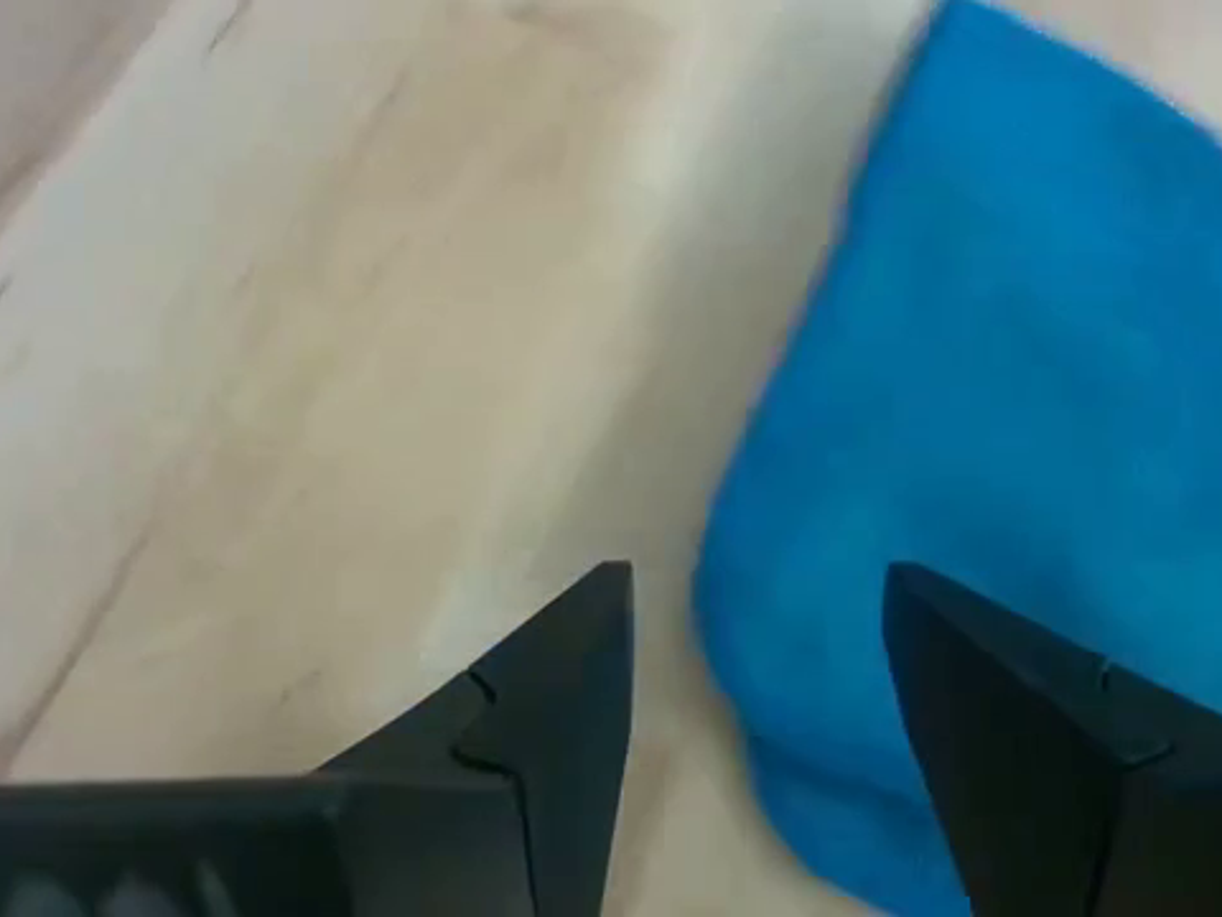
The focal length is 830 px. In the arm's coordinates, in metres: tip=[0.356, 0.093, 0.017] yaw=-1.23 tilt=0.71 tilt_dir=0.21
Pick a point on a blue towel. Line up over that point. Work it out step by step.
Blue towel: at (1139, 403)
Where the gripper would land: (754, 618)
Error right in the image ≈ 0.067 m
Error up in the image ≈ 0.038 m
Image right, in the arm's axes = (cos(yaw), sin(yaw)) = (cos(-1.23), sin(-1.23)) = (0.334, -0.942)
Image up, in the arm's axes = (-sin(yaw), cos(yaw)) = (0.942, 0.334)
Move = error right × image right + error up × image up = 0.067 × (0.334, -0.942) + 0.038 × (0.942, 0.334) = (0.058, -0.050) m
Target = tip + move = (0.356, 0.093) + (0.058, -0.050) = (0.414, 0.043) m
Length of the move = √(0.058² + (-0.050)²) = 0.077 m
Lined up to begin with (within 0.02 m)? 0.077 ≥ 0.02, so no
